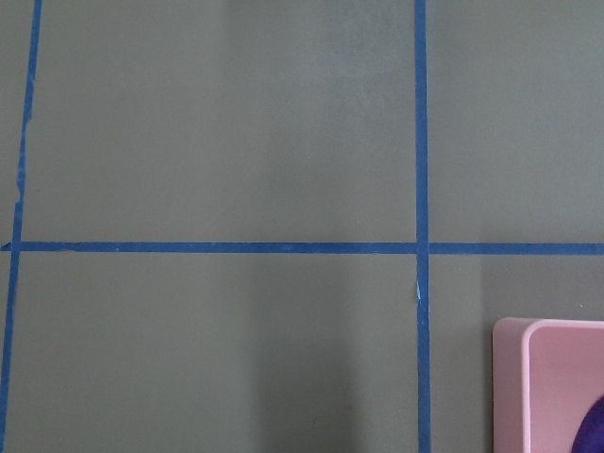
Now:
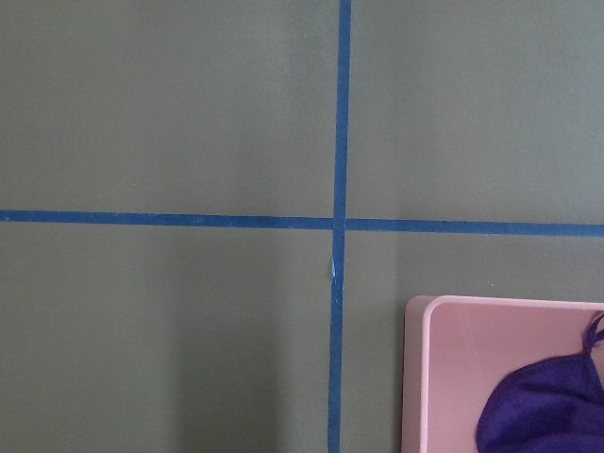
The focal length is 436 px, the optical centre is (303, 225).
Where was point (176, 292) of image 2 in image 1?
[270, 314]
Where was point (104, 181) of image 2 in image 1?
[201, 214]
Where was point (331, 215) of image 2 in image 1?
[414, 240]
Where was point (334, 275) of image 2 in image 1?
[419, 297]
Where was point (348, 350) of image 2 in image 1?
[436, 371]
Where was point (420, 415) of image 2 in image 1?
[522, 436]
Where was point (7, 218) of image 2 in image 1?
[117, 249]
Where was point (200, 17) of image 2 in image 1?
[284, 60]
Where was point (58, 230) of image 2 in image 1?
[162, 259]
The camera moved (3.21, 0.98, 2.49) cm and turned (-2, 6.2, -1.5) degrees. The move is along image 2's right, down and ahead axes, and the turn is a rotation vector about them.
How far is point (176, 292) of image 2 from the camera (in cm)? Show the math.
Same point in image 1: (270, 314)
Lens distortion: small
With the camera's turn undone = (270, 314) rotated by (2, -6.2, 1.5) degrees = (220, 298)
Disparity in x = 220 − 176 = 44 px
Pixels from centre = 220 − 303 = -83 px
Depth = (focal length × move right − pixels from centre × move ahead) ÷ disparity = (436 × 3.21 − (-83) × 2.49) ÷ 44 = (1399.56 − (-206.67)) ÷ 44 = 1606.23 ÷ 44 = 36.5 cm
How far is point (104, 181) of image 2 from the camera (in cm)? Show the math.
Same point in image 1: (201, 214)
Lens distortion: small
With the camera's turn undone = (201, 214) rotated by (2, -6.2, 1.5) degrees = (150, 195)
Disparity in x = 150 − 104 = 46 px
Pixels from centre = 150 − 303 = -153 px
Depth = (focal length × move right − pixels from centre × move ahead) ÷ disparity = (436 × 3.21 − (-153) × 2.49) ÷ 46 = (1399.56 − (-380.97)) ÷ 46 = 1780.53 ÷ 46 = 38.7 cm
